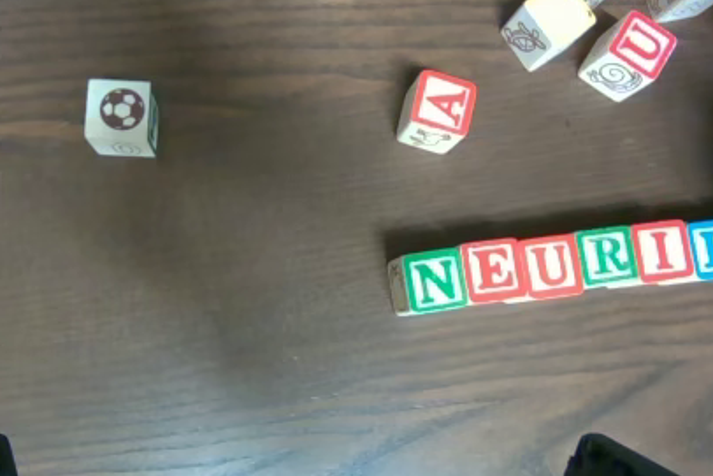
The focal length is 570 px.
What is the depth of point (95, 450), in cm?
28.3
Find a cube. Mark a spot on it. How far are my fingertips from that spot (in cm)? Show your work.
Where the fingertips would meet: at (282, 467), depth ≈ 9.5 cm
Cube: at (439, 111), depth ≈ 28.4 cm
Ahead = object depth - fingertip depth = 28.4 - 9.5 = 18.9 cm
Right of the fingertips ≈ 7.6 cm
Down from the fingertips ≈ -11.0 cm
Distance = √(ahead² + right² + down²) = √(18.9² + 7.6² + (-11.0)²) = 23.2 cm
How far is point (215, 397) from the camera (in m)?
0.291
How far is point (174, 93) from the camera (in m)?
0.308
